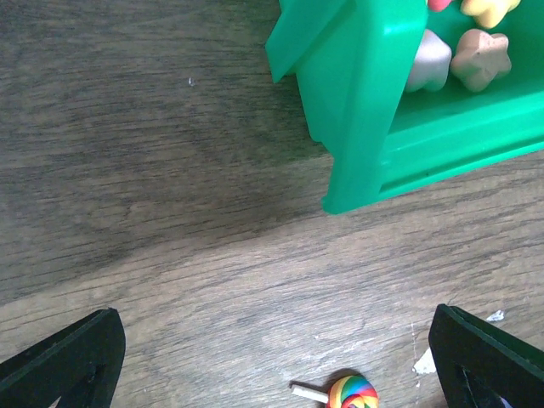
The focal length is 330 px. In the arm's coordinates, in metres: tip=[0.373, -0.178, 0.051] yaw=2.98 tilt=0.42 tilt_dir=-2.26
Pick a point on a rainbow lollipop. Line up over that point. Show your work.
Rainbow lollipop: at (352, 391)
Going straight down, the gripper lands at: (254, 284)
Error right in the image ≈ 0.041 m
Error up in the image ≈ -0.049 m
Image right, in the arm's axes = (cos(yaw), sin(yaw)) = (cos(2.98), sin(2.98)) = (-0.987, 0.161)
Image up, in the arm's axes = (-sin(yaw), cos(yaw)) = (-0.161, -0.987)
Move = error right × image right + error up × image up = 0.041 × (-0.987, 0.161) + (-0.049) × (-0.161, -0.987) = (-0.033, 0.055) m
New position = tip + move = (0.373, -0.178) + (-0.033, 0.055) = (0.340, -0.123) m
Distance to move = √((-0.033)² + 0.055²) = 0.064 m
Already lined up (within 0.02 m)? 0.064 ≥ 0.02, so no
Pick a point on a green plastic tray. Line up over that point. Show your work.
Green plastic tray: at (393, 142)
Going straight down, the gripper lands at: (254, 284)
Error right in the image ≈ 0.034 m
Error up in the image ≈ 0.053 m
Image right, in the arm's axes = (cos(yaw), sin(yaw)) = (cos(2.98), sin(2.98)) = (-0.987, 0.161)
Image up, in the arm's axes = (-sin(yaw), cos(yaw)) = (-0.161, -0.987)
Move = error right × image right + error up × image up = 0.034 × (-0.987, 0.161) + 0.053 × (-0.161, -0.987) = (-0.042, -0.047) m
New position = tip + move = (0.373, -0.178) + (-0.042, -0.047) = (0.331, -0.225) m
Distance to move = √((-0.042)² + (-0.047)²) = 0.063 m
Already lined up (within 0.02 m)? 0.063 ≥ 0.02, so no
